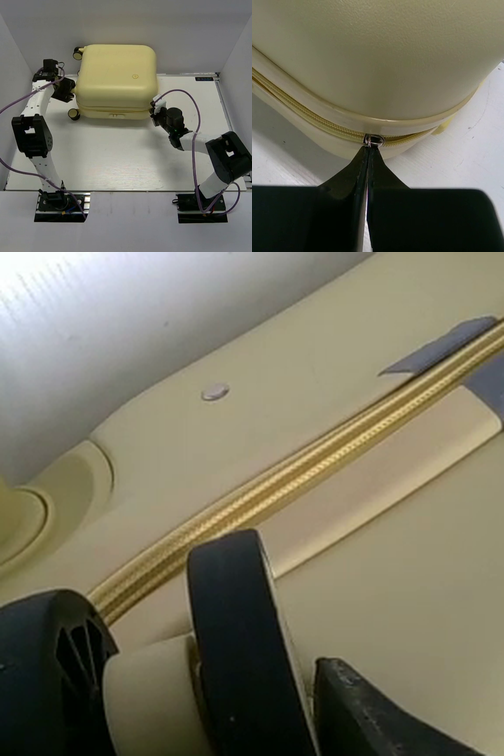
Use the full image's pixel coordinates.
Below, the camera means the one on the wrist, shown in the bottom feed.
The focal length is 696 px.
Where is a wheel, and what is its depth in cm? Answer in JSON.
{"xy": [245, 673], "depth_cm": 11.1}
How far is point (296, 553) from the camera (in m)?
0.19
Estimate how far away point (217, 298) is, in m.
0.28
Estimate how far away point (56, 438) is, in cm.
27.5
